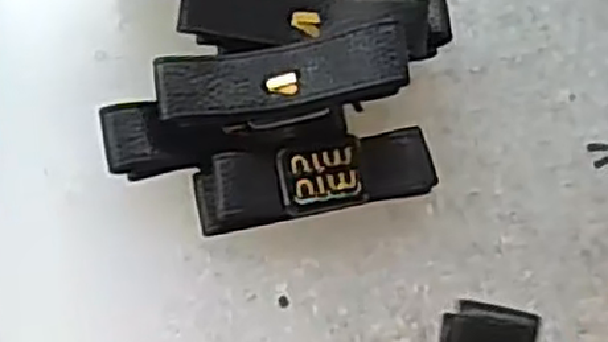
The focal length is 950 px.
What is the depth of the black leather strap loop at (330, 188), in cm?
26.0
